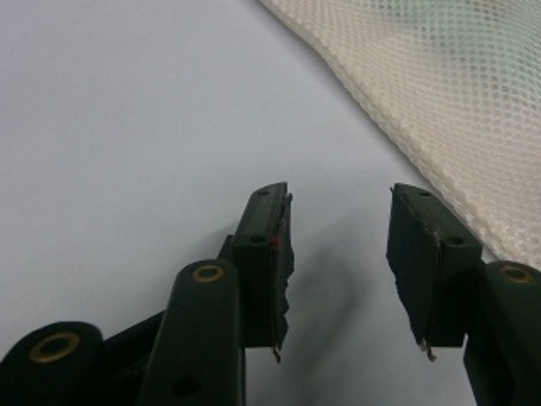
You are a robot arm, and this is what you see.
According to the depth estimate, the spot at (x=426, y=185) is 136 mm from the camera.
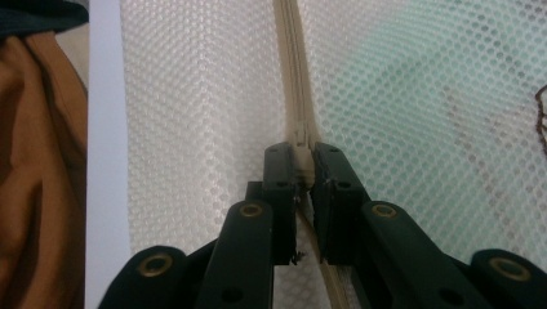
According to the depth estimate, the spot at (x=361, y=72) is 129 mm from the camera.
